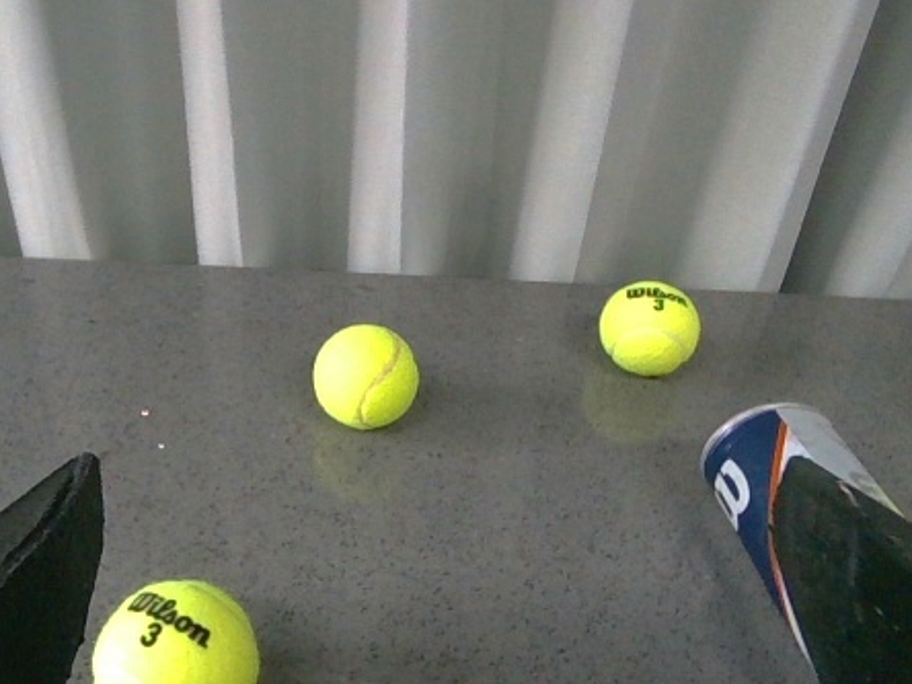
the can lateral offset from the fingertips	right: 18 cm
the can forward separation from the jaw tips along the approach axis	23 cm
